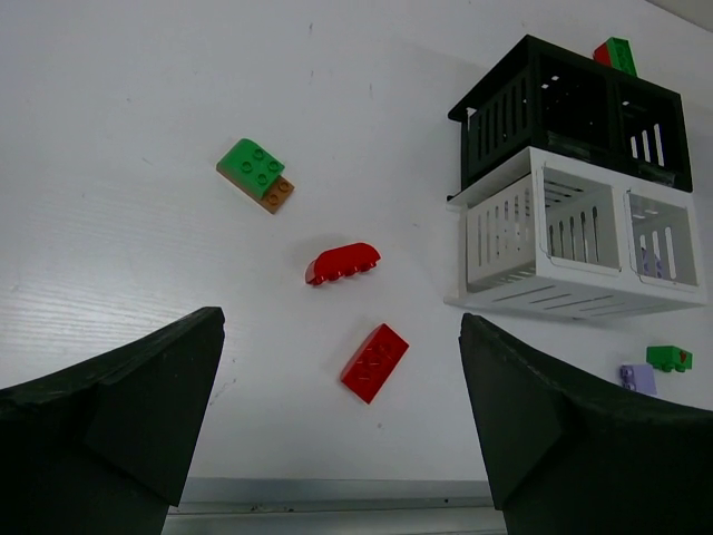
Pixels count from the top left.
End to end, the red lego at (382,350) spans about 6.1 cm.
The distance from the camera to the green lego at (664,357) is 49.6 cm.
